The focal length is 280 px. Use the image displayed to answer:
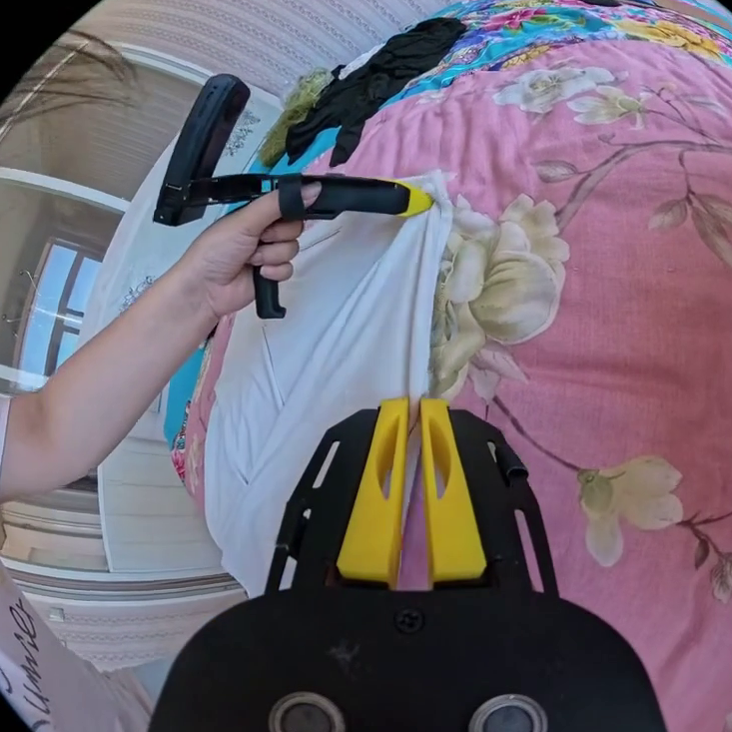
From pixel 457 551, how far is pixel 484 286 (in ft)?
0.496

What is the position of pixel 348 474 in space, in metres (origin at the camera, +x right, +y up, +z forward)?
(-0.006, -0.032, 0.081)

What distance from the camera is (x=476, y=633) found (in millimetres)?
33

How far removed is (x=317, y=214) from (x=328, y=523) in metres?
0.186

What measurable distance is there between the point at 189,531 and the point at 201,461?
107.2 centimetres

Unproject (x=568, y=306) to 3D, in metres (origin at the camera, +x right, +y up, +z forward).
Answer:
(0.102, 0.034, 0.120)

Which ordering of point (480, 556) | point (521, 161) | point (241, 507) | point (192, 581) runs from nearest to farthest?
1. point (480, 556)
2. point (521, 161)
3. point (241, 507)
4. point (192, 581)

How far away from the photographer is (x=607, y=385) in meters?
0.096

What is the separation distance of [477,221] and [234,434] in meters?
0.375

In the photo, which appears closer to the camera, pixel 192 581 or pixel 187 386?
pixel 187 386

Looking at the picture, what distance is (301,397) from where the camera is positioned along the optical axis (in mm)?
274

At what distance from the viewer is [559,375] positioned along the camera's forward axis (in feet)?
0.375

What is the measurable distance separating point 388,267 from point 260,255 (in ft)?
0.324

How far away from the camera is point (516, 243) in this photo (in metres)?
0.151

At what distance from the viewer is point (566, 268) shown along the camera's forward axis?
0.408 ft

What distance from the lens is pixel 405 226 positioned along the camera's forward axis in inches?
8.55

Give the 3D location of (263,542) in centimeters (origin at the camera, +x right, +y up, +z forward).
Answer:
(-12.4, -19.2, 27.1)

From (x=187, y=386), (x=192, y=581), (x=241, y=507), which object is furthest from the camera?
(x=192, y=581)

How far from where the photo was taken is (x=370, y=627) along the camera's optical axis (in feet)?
0.124

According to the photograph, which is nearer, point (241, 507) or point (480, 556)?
point (480, 556)

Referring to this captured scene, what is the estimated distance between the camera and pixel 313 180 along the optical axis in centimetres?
16.7

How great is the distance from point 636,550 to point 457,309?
16.6 cm

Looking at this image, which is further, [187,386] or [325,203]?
[187,386]
